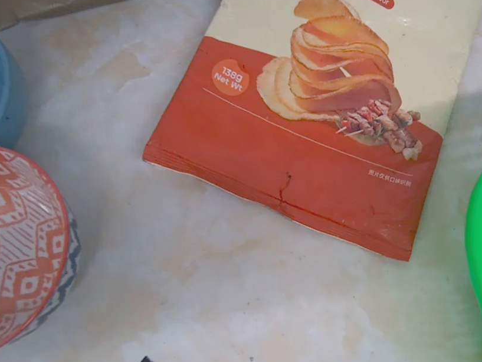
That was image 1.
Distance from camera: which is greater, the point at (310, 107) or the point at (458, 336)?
The point at (310, 107) is more distant.
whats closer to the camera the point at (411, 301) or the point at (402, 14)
That's the point at (411, 301).
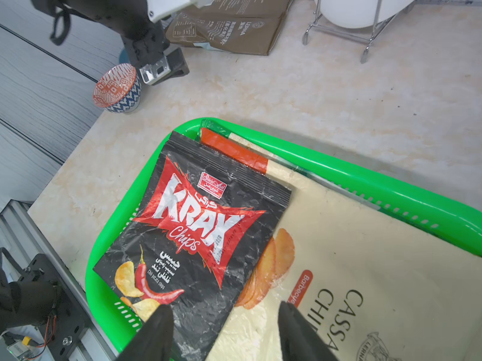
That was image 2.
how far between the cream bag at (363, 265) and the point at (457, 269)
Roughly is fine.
I'd say 6 cm.
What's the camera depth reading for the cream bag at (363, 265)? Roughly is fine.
17 cm or so.
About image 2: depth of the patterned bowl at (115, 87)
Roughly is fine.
45 cm or so.
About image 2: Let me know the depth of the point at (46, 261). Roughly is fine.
About 35 cm.
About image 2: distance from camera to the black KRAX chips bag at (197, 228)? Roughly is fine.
Roughly 22 cm.
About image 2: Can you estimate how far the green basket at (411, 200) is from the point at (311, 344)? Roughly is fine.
Close to 17 cm.
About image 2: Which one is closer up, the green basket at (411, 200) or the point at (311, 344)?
That would be the point at (311, 344).
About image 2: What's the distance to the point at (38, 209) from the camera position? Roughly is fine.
The camera is 42 cm from the point at (38, 209).
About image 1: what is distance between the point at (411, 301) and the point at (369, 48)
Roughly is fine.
That's roughly 18 cm.
